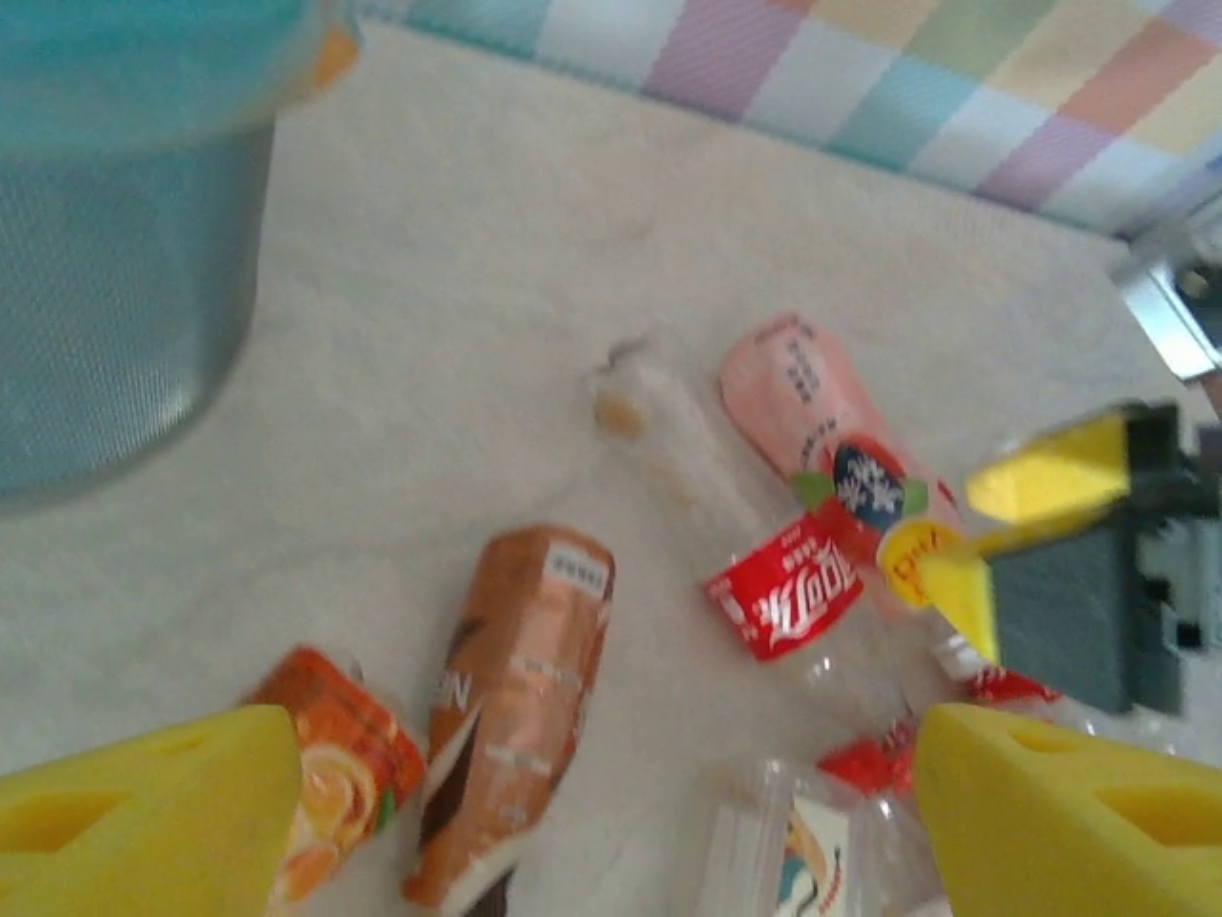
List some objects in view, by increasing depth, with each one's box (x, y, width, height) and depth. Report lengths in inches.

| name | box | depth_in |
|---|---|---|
| blue mesh basket | [0, 0, 338, 499] | 5.5 |
| orange snack packet | [246, 646, 178, 261] | 9.0 |
| clear bottle with red label | [588, 331, 319, 401] | 13.0 |
| pink bottle | [720, 315, 242, 300] | 15.6 |
| checkered cloth | [359, 0, 863, 237] | 25.3 |

